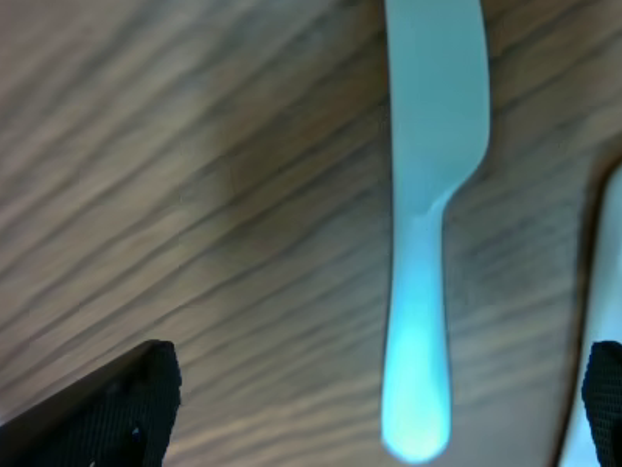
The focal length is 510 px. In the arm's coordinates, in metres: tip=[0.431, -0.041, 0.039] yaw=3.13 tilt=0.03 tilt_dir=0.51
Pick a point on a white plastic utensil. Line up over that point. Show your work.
White plastic utensil: pixel (437, 56)
Where the gripper would land: (378, 239)
Gap right in the picture: about 0.013 m
Gap up in the picture: about 0.050 m
Picture right, in the arm's axes = (cos(yaw), sin(yaw)) = (cos(3.13), sin(3.13)) = (-1.000, 0.012)
Picture up, in the arm's axes = (-sin(yaw), cos(yaw)) = (-0.012, -1.000)
Move = gap right * picture right + gap up * picture up = 0.013 * (-1.000, 0.012) + 0.050 * (-0.012, -1.000) = (-0.014, -0.050) m
Goal = tip + move = (0.431, -0.041) + (-0.014, -0.050) = (0.417, -0.091) m
Distance to move = sqrt((-0.014)^2 + (-0.050)^2) = 0.052 m
Lined up before moving (within 0.02 m)? 0.052 >= 0.02, so no
